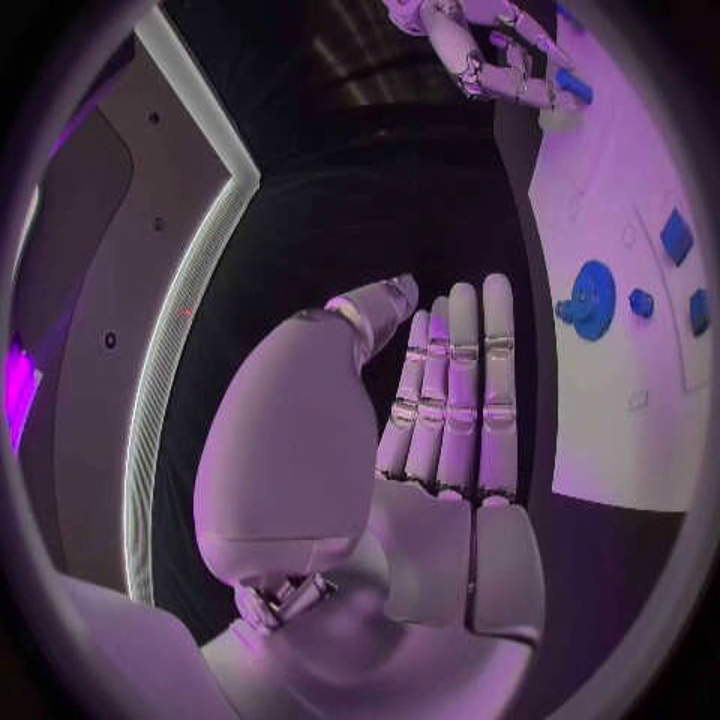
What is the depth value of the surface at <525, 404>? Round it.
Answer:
25 centimeters
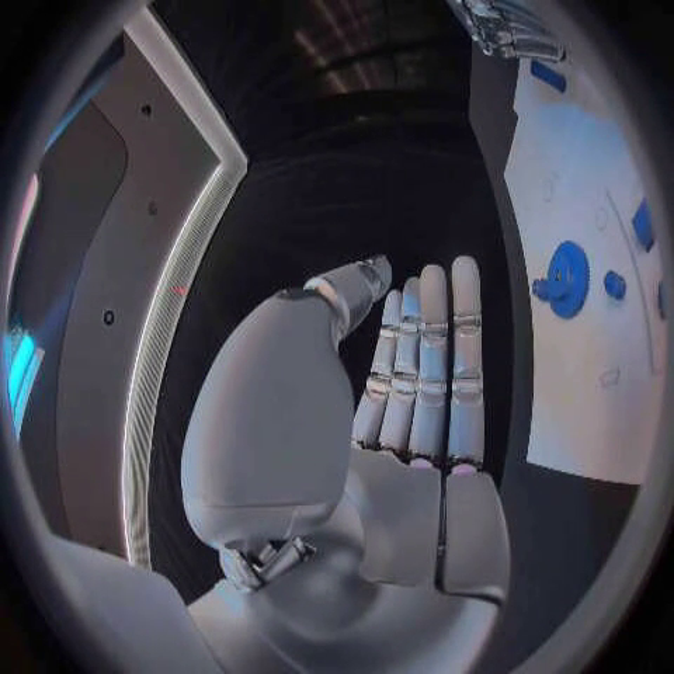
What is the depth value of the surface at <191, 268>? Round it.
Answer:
94 centimeters
